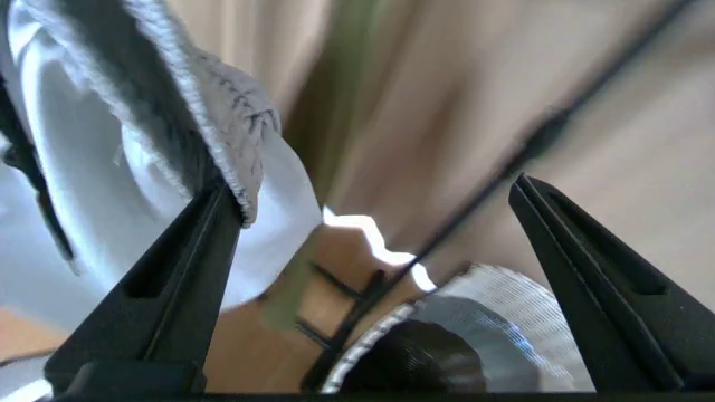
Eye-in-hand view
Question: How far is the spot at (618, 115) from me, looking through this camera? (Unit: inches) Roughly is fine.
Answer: 20 in

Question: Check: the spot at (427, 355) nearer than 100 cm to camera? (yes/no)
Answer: yes

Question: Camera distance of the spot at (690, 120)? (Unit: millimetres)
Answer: 472 mm

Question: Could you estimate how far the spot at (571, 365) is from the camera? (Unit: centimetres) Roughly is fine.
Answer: 68 cm

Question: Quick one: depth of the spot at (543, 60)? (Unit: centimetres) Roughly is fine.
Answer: 50 cm

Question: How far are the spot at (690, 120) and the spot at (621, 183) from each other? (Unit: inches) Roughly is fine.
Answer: 5 in

